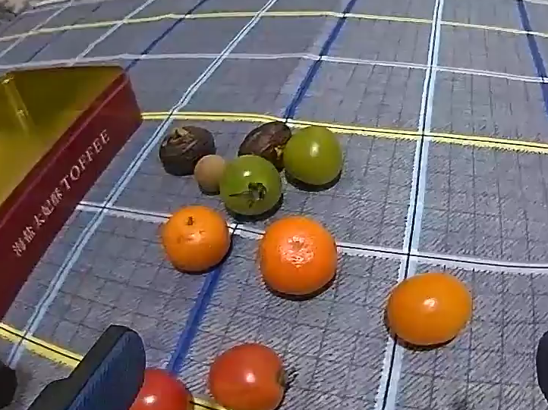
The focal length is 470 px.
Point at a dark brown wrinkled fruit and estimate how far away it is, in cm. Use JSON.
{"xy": [184, 145], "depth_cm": 30.5}
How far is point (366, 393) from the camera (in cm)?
20.1
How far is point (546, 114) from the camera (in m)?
0.36
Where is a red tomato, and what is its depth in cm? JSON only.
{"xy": [159, 408], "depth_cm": 17.3}
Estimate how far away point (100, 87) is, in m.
0.35
